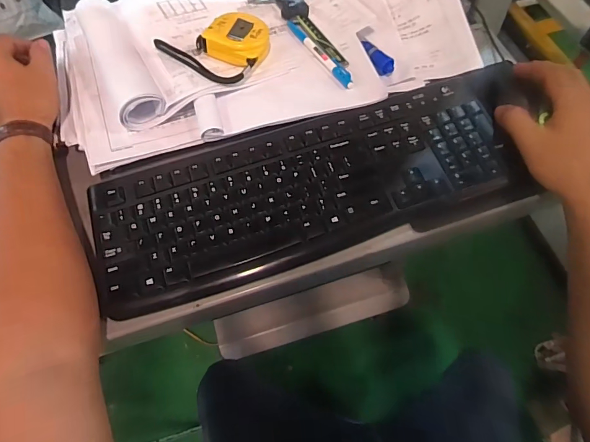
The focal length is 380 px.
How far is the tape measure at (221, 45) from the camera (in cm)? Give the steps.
Edges: (171, 57), (265, 23)
Real size: about 11.7 cm
Size in pixels = sqrt((265 - 171)^2 + (57 - 23)^2) = 100 px
Distance from the camera = focal length * real size / size in pixels = 380 * 11.7 / 100 = 44.5 cm
